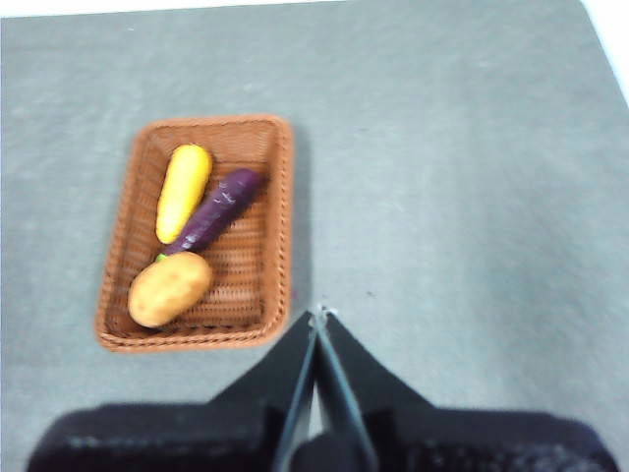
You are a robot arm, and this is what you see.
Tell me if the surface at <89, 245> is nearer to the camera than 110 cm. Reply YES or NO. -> YES
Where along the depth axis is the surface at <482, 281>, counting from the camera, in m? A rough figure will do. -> 0.51
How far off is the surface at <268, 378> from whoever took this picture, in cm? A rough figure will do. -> 9
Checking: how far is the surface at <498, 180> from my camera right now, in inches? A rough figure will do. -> 22
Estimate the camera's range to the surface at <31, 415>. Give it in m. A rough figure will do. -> 0.46
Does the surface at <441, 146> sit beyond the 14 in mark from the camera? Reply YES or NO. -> YES
